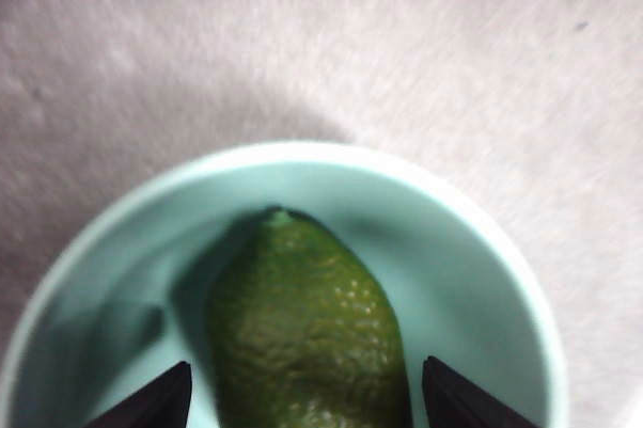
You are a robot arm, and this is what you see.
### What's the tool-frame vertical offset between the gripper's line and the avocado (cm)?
Up: 1.2 centimeters

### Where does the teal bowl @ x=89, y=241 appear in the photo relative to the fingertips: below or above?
Above

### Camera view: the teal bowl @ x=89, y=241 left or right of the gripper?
Left

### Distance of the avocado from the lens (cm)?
Around 10.6 centimeters

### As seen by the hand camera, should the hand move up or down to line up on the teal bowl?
Up

